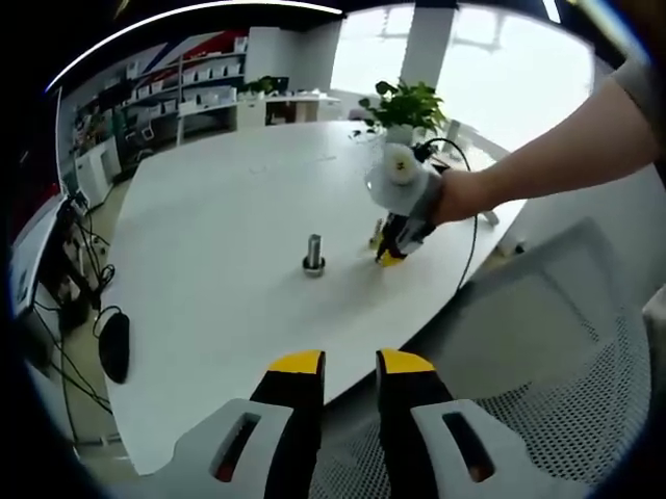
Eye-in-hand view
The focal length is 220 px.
Query: Estimate depth: the spot at pixel x=451, y=289. [centimeters]
Result: ~35.2 cm
Query: Is the green potted plant located at x=406, y=104 less than 40 cm away from where the picture was taken? Write 1 for yes and 0 for no.
Result: 0
Query: The spot at pixel x=372, y=330 and the spot at pixel x=316, y=373: which one is nearer to the camera?
Result: The spot at pixel x=316, y=373
Query: How long would a straight line from the green potted plant located at x=406, y=104 to the spot at pixel x=209, y=204 be, in centimeters?
Result: ~87.7 cm
Query: How much more distant than the spot at pixel x=209, y=204 is the spot at pixel x=531, y=235, in centimeters?
Result: ~126.8 cm
